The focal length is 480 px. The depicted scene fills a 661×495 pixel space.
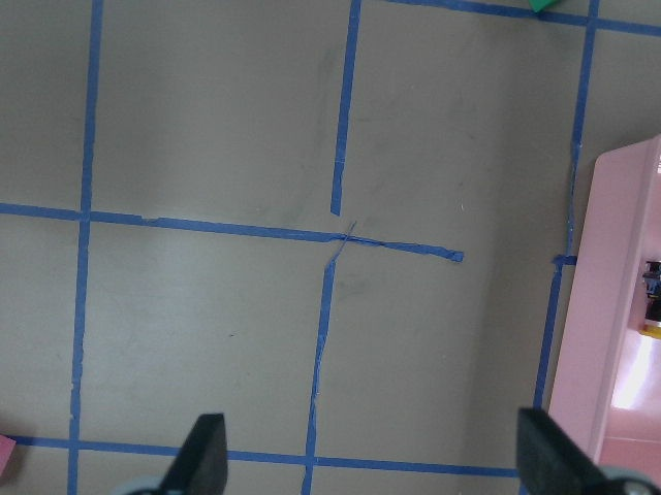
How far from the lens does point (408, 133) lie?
47.2 centimetres

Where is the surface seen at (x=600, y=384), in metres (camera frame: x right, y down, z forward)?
(0.237, 0.120, 0.422)

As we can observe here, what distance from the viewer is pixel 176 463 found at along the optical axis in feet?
0.382

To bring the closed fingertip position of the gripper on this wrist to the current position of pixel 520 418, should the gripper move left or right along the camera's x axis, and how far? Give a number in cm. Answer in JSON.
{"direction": "right", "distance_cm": 4.4}

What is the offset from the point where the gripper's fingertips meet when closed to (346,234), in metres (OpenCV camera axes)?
(0.002, -0.072, 0.321)

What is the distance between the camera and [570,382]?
1.555 feet

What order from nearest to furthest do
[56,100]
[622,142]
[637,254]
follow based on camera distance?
[637,254] < [56,100] < [622,142]

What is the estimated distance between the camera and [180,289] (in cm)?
47.9

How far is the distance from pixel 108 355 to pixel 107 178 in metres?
0.177

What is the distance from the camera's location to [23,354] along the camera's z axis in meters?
0.479

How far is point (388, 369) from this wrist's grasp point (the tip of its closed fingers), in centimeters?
34.9

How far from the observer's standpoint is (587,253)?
1.567 ft

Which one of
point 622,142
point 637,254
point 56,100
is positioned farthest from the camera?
point 622,142

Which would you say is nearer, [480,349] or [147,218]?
[147,218]

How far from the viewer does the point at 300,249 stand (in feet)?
1.576

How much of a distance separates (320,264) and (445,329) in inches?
5.77

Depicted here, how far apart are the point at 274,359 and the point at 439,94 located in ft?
1.026

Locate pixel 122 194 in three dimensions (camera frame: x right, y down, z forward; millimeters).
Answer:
(-203, -53, 465)

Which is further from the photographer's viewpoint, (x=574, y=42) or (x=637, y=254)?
(x=574, y=42)

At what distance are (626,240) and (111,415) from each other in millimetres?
518

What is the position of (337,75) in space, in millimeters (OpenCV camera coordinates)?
(5, -167, 462)

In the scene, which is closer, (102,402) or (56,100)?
(56,100)

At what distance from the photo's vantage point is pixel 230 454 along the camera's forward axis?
1.646 feet

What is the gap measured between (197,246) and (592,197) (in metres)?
0.397

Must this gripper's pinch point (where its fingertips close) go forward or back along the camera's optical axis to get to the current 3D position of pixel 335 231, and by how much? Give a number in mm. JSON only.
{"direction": "forward", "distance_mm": 320}

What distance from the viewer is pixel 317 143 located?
46.9 centimetres

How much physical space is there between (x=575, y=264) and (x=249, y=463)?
0.399 m
